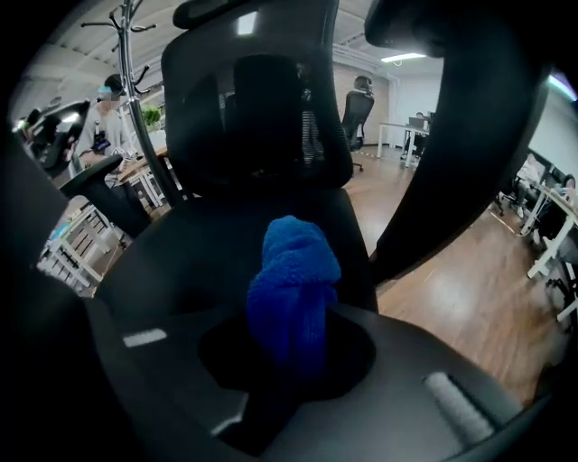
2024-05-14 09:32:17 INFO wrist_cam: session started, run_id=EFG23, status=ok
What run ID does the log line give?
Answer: The run ID in the log line is EFG23.
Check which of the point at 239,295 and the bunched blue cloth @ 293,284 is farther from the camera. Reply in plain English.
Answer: The point at 239,295 is farther.
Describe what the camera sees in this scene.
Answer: A bunched blue cloth is in front of a black office chair, close to the dark gripper at the bottom of the view. Behind the chair is a bright room with white desks, another black chair and a metal coat stand. A few people can be seen towards the sides.
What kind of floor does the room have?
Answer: The room has a brown, wood-look floor.
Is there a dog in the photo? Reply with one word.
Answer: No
